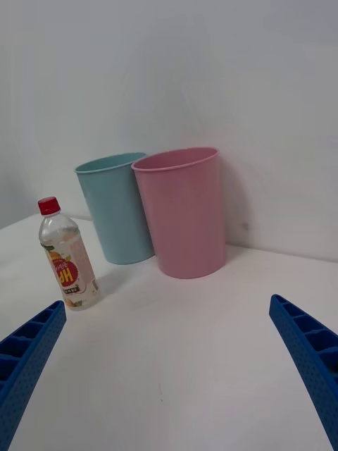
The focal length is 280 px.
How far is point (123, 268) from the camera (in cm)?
61.8
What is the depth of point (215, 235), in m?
0.517
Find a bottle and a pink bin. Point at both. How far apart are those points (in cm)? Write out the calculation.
Bottle: at (63, 242), depth: about 45.7 cm
Pink bin: at (182, 201), depth: about 46.9 cm
Difference in the image plane: about 21.0 cm
Depth difference = 46.9 - 45.7 = 1.2 cm
Distance = sqrt(difference in the image plane^2 + depth difference^2) = sqrt(21.0^2 + 1.2^2) = 21.0 cm
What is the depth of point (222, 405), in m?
0.307
